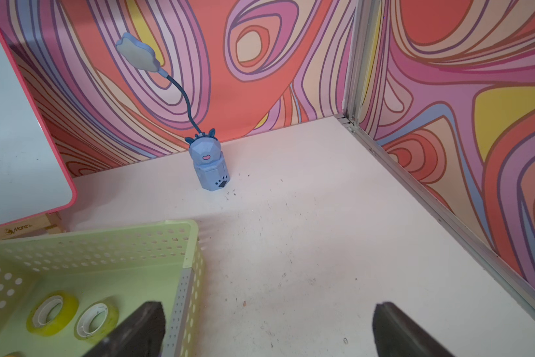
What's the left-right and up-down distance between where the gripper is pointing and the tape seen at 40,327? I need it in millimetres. 304 millimetres left and 187 millimetres down
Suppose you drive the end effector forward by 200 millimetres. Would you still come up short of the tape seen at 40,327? no
